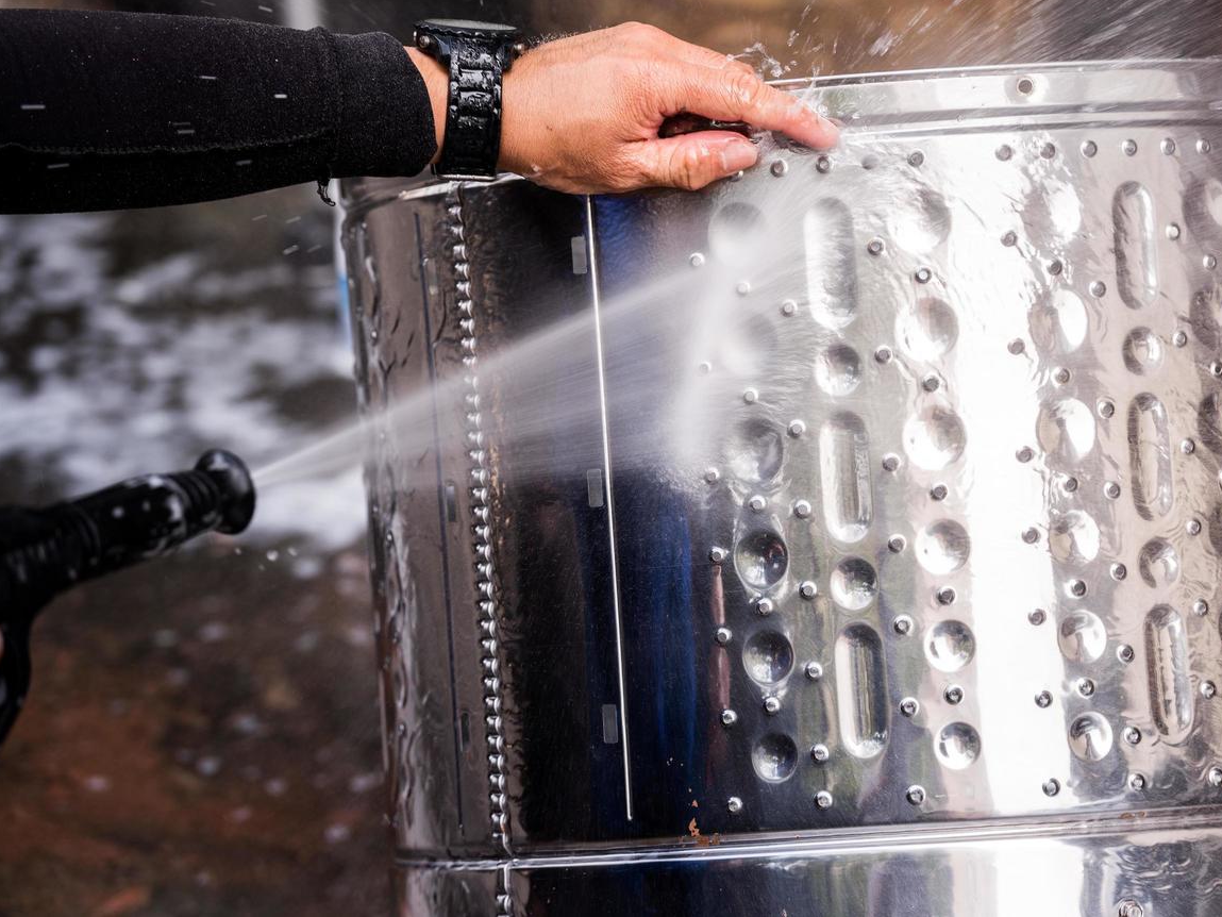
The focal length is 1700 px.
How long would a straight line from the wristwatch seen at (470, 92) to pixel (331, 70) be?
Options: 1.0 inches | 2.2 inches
2.2 inches
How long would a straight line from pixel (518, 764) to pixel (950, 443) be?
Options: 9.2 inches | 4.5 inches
9.2 inches
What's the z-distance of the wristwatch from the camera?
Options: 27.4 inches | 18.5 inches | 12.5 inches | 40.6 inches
27.4 inches
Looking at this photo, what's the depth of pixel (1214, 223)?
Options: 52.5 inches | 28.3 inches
28.3 inches
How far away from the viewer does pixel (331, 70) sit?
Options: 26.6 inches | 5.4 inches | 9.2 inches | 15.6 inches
26.6 inches
